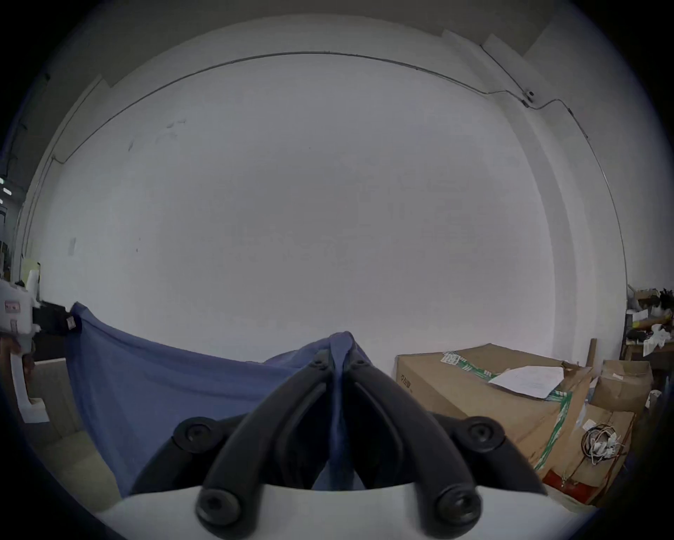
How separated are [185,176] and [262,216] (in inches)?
22.22

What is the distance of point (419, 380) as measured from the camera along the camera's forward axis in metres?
0.54

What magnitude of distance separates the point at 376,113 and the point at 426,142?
1.071ft

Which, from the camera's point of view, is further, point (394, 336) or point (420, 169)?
point (420, 169)

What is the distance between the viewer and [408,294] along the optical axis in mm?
783

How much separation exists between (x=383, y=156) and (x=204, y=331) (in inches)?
45.03

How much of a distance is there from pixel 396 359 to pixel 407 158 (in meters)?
0.94

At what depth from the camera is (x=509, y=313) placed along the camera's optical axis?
80.0 centimetres

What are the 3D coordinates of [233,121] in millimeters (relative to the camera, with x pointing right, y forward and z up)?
(-601, 845, 868)

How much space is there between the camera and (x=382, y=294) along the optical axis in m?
0.78

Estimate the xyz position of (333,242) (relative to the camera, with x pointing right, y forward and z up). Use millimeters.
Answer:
(-14, 790, 113)

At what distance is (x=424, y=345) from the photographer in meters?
0.77

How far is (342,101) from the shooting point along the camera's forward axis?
0.89m

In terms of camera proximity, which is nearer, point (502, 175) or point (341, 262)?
point (341, 262)

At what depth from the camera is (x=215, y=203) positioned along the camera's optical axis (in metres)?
0.78

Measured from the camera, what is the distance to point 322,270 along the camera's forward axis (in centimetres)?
77.4

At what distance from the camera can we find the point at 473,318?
78.8cm

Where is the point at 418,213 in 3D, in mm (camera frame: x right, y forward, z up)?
(366, 826, 256)

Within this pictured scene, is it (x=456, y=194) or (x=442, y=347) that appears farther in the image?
(x=456, y=194)

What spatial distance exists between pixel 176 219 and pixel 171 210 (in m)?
0.08

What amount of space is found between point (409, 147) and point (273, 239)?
823 mm
